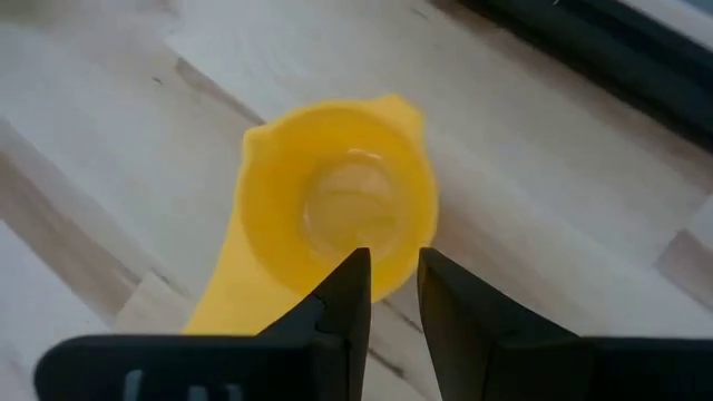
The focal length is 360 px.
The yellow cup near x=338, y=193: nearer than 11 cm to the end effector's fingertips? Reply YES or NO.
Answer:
YES
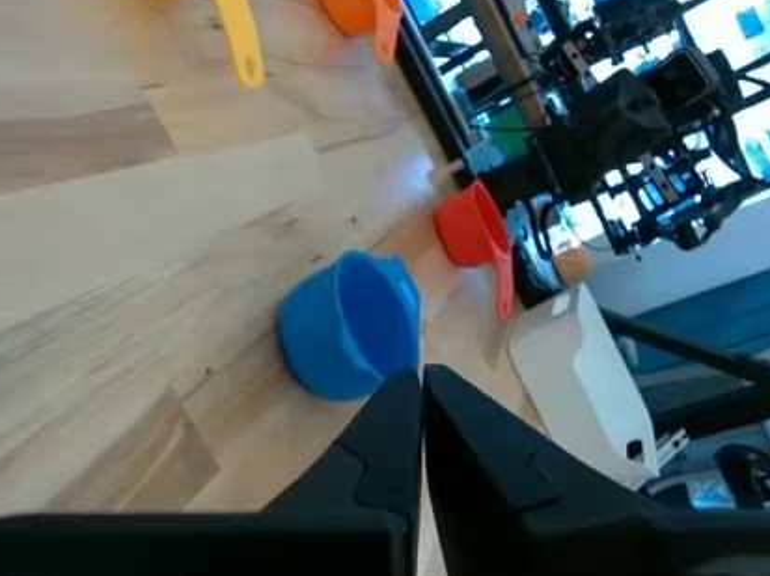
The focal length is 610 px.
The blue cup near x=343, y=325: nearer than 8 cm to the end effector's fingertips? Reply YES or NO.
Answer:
NO
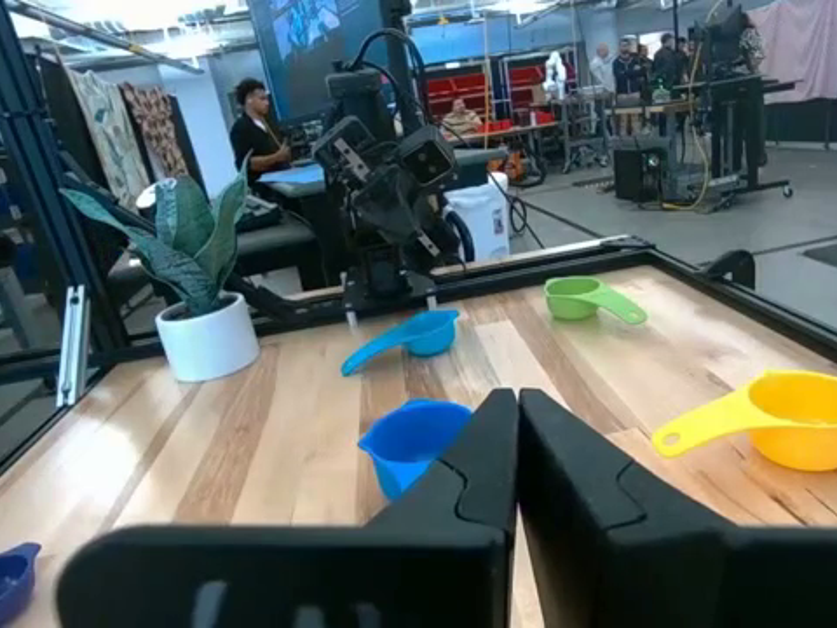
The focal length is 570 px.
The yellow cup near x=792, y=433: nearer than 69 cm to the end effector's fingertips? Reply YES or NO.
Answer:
YES
